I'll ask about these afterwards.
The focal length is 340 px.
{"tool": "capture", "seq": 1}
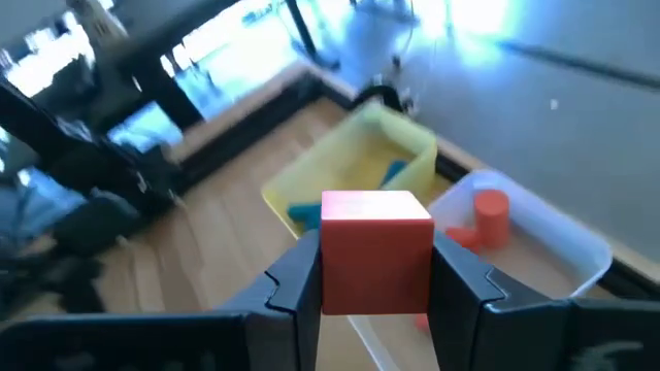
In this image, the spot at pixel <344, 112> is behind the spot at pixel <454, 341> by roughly 490 mm.
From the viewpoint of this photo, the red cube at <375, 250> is 89 mm away.
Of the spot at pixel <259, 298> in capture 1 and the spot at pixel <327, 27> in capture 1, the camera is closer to the spot at pixel <259, 298> in capture 1.
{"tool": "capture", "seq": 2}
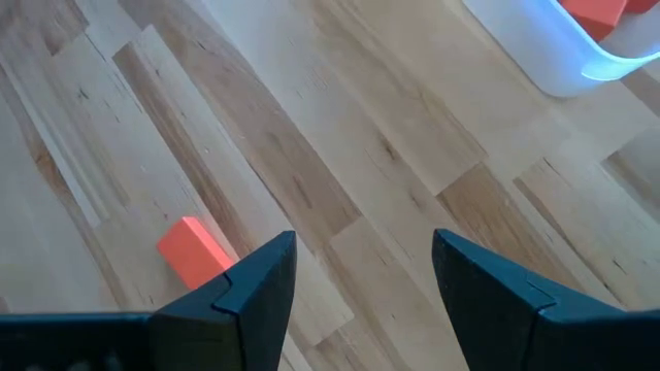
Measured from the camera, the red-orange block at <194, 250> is 225 mm away.
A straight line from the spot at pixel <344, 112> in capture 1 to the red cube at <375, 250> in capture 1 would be 493 mm long.
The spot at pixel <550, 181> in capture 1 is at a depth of 1295 mm.
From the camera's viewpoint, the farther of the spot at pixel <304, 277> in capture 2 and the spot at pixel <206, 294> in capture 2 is the spot at pixel <304, 277> in capture 2.
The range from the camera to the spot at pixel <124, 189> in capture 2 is 259 mm.
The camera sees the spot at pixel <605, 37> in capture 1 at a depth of 1707 mm.
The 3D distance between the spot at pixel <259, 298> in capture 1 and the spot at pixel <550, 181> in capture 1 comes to 1496 mm.
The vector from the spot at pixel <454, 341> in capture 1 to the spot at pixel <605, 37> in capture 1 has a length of 2275 mm.
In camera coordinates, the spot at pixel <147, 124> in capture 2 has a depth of 263 mm.
